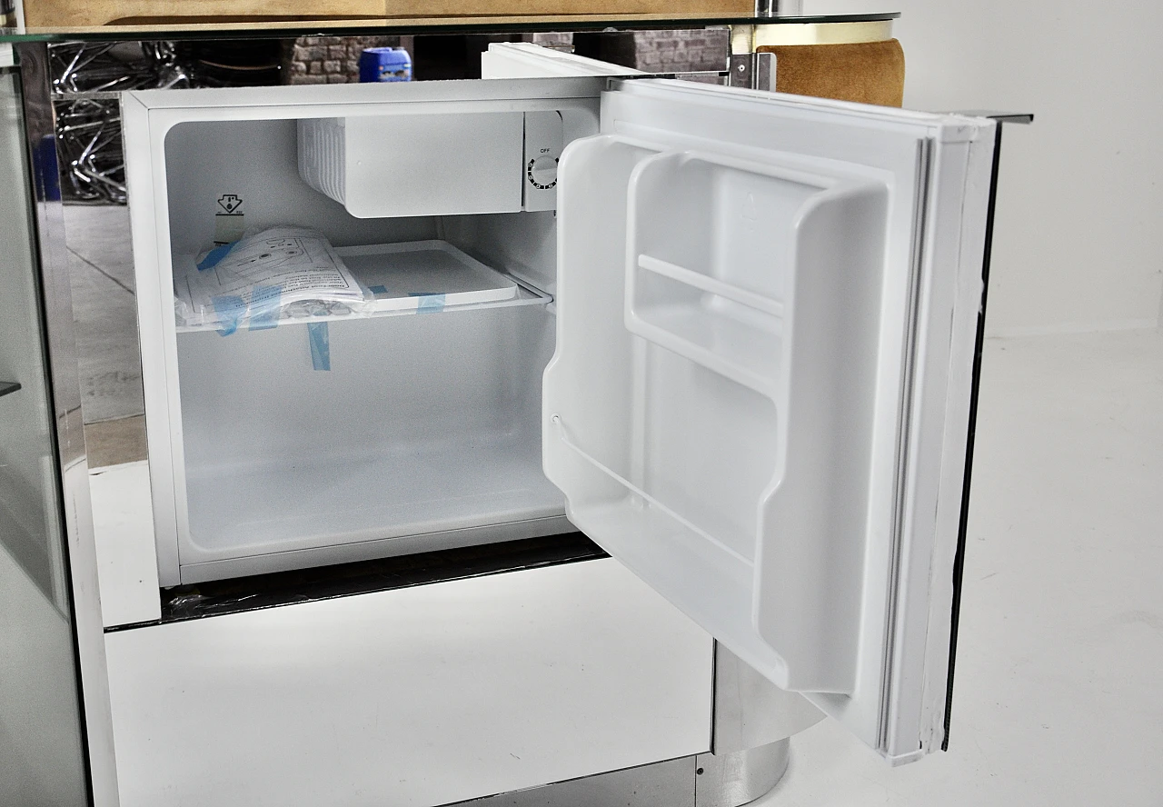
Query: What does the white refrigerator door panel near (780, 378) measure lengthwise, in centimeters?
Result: About 51.2cm.
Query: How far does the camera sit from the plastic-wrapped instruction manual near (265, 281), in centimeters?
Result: About 180.2cm.
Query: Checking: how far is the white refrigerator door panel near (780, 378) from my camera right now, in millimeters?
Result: About 1308mm.
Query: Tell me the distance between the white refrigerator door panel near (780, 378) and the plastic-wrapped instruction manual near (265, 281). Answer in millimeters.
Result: About 687mm.
